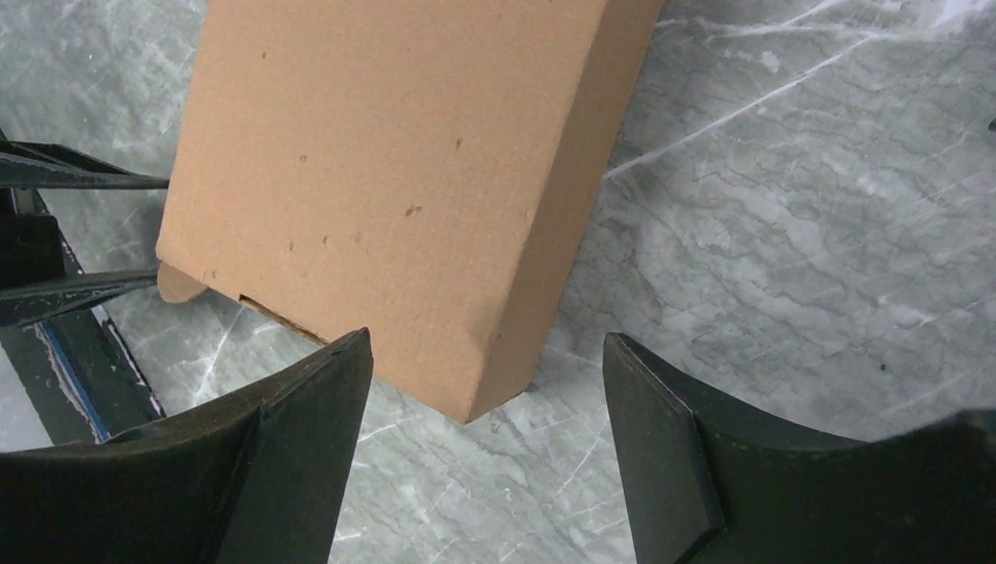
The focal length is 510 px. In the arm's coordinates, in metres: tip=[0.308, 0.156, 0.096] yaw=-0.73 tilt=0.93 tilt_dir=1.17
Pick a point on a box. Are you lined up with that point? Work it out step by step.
Box: at (403, 123)
Going straight down, the gripper lands at: (572, 319)
Error right in the image ~ -0.045 m
Error up in the image ~ 0.075 m
Image right, in the arm's axes = (cos(yaw), sin(yaw)) = (cos(-0.73), sin(-0.73)) = (0.745, -0.667)
Image up, in the arm's axes = (-sin(yaw), cos(yaw)) = (0.667, 0.745)
Move = error right * image right + error up * image up = -0.045 * (0.745, -0.667) + 0.075 * (0.667, 0.745) = (0.017, 0.086) m
Goal = tip + move = (0.308, 0.156) + (0.017, 0.086) = (0.325, 0.242) m
Distance to move = sqrt(0.017**2 + 0.086**2) = 0.088 m
Lined up (within 0.02 m)? 0.088 >= 0.02, so no
